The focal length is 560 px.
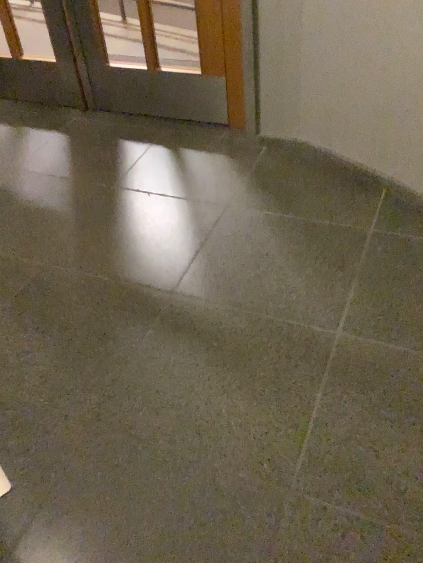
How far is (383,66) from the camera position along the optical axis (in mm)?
2526

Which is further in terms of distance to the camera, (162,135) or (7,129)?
(7,129)

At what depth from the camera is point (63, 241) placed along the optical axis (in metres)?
2.79

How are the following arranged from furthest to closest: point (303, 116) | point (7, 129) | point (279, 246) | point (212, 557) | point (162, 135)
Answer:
point (7, 129) > point (162, 135) > point (303, 116) > point (279, 246) > point (212, 557)

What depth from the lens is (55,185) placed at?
125 inches

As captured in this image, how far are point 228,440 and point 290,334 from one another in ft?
1.71

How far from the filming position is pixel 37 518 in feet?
5.82

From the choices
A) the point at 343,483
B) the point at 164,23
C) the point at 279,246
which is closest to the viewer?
the point at 343,483

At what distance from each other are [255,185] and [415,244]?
2.91 ft

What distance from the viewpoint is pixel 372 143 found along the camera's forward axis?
2.81 metres

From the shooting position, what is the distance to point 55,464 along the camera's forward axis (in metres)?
1.90

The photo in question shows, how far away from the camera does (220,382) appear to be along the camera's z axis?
209 centimetres

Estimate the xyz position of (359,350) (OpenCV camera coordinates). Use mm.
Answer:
(555, 259, 2144)

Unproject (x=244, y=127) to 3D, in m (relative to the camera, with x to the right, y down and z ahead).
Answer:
(0.20, -0.91, 3.28)

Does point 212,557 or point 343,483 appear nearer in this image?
point 212,557

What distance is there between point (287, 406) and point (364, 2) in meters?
1.77

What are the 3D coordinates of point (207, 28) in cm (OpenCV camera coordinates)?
(-2, -143, 314)

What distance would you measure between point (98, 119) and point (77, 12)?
0.67 metres

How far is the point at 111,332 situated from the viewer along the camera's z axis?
2323mm

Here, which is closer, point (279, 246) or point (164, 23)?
point (279, 246)

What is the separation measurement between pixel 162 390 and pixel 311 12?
75.6 inches

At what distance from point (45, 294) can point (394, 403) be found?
59.7 inches

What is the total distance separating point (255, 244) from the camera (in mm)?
2649
